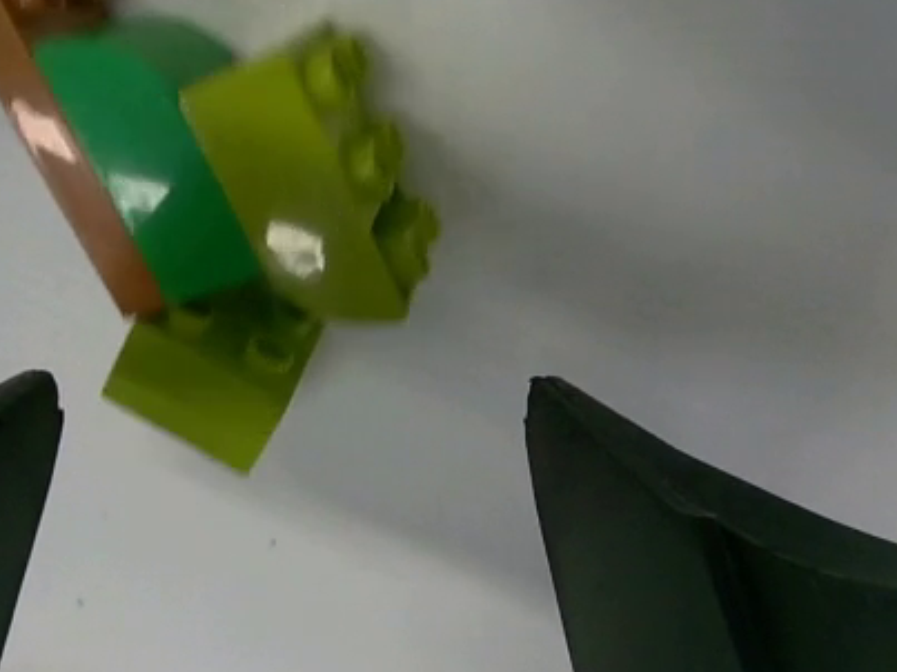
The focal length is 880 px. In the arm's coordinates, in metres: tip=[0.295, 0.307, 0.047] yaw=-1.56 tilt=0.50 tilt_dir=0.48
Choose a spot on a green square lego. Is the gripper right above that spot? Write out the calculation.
Green square lego: pixel (306, 161)
Spot straight below the gripper: (295, 381)
Offset right in the picture ≈ 0.003 m
Offset up in the picture ≈ 0.041 m
Picture right, in the arm's axes = (cos(yaw), sin(yaw)) = (cos(-1.56), sin(-1.56)) = (0.011, -1.000)
Picture up, in the arm's axes = (-sin(yaw), cos(yaw)) = (1.000, 0.011)
Move = offset right * picture right + offset up * picture up = 0.003 * (0.011, -1.000) + 0.041 * (1.000, 0.011) = (0.041, -0.003) m
Goal = tip + move = (0.295, 0.307) + (0.041, -0.003) = (0.336, 0.304) m
Length of the move = sqrt(0.041^2 + (-0.003)^2) = 0.041 m
Lined up (within 0.02 m)? 0.041 >= 0.02, so no
